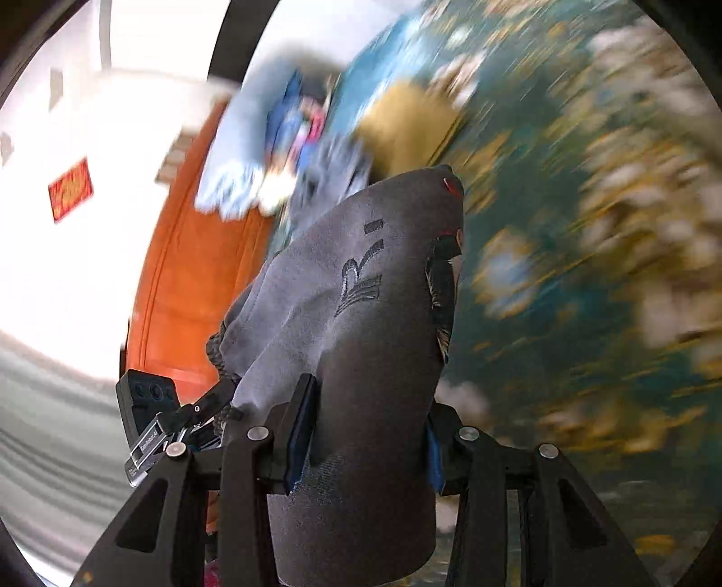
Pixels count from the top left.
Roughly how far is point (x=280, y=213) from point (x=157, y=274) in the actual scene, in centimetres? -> 67.4 centimetres
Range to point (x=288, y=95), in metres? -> 0.972 metres
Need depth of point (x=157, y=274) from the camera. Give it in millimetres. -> 1056 millimetres
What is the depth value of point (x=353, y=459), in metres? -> 0.083 metres
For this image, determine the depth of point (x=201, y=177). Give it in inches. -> 45.2 inches
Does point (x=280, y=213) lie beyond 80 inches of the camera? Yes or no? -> no
